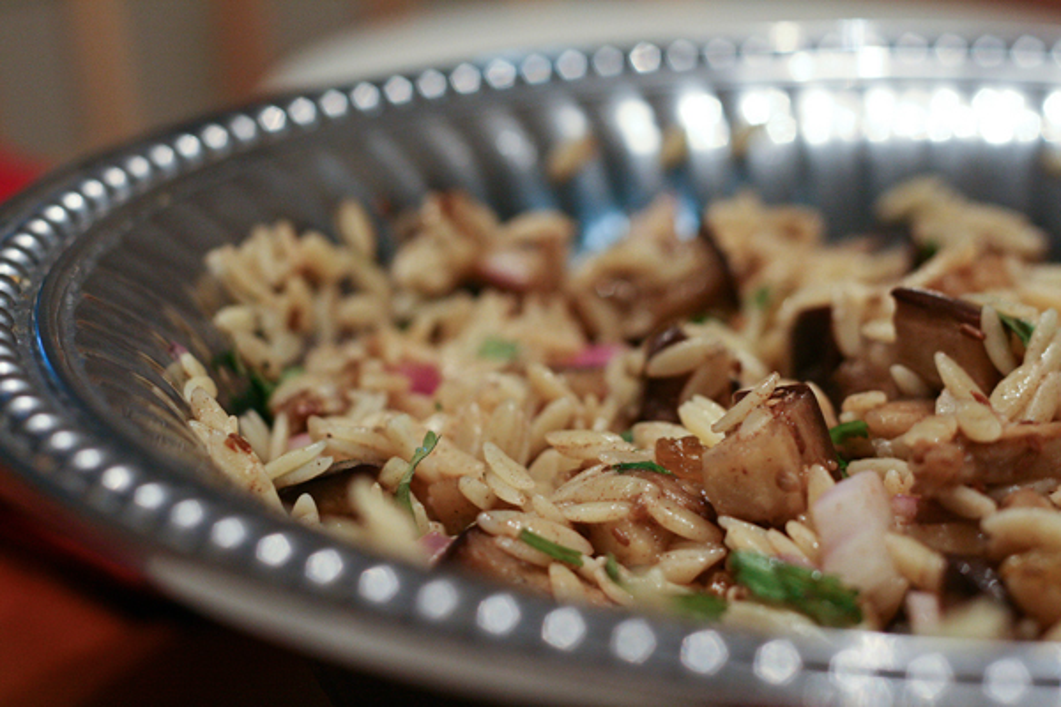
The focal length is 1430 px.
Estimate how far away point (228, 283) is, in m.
0.26
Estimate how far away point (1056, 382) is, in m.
0.21
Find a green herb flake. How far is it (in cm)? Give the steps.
Location: (798, 589)
Edge pixels: (731, 561), (862, 617)
Size in the image = √((862 - 731)² + (617 - 561)²) = 142 px
True size ≈ 1.9 cm
Depth = focal length × true size / size in the image = 1430 × 1.9 / 142 = 19.1 cm
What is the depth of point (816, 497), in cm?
20.1
